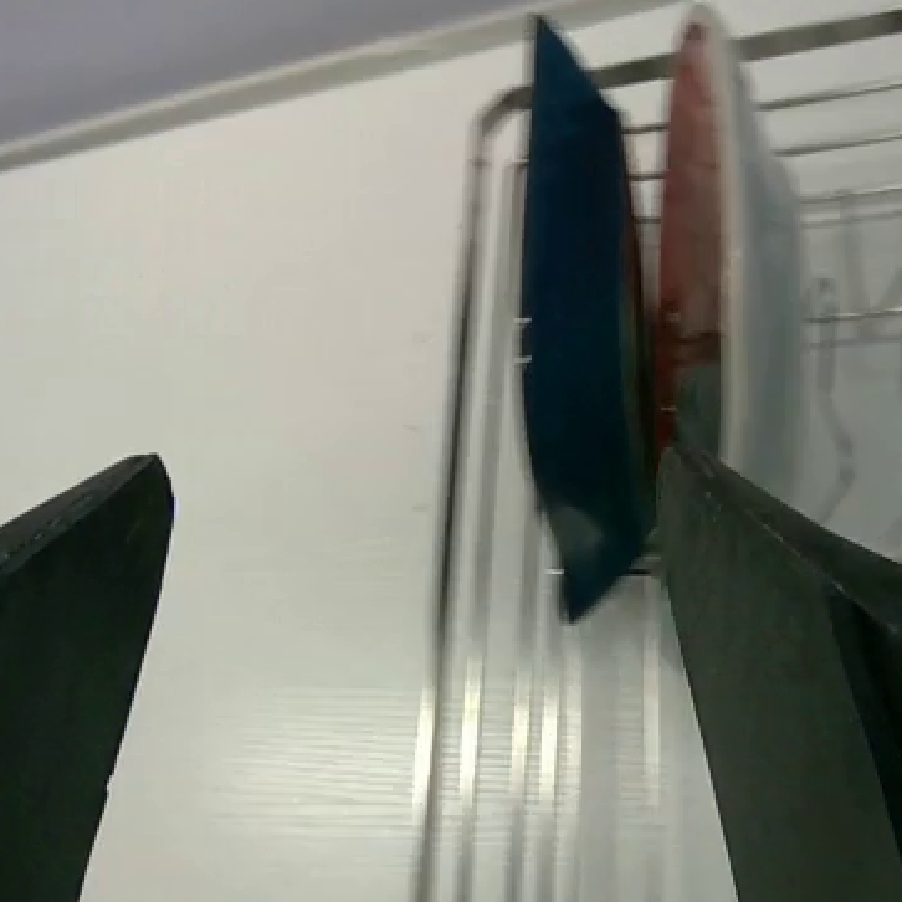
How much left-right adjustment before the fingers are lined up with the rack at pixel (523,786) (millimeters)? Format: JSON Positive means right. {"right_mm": 36}
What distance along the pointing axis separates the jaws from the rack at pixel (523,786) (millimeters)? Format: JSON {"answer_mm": 35}
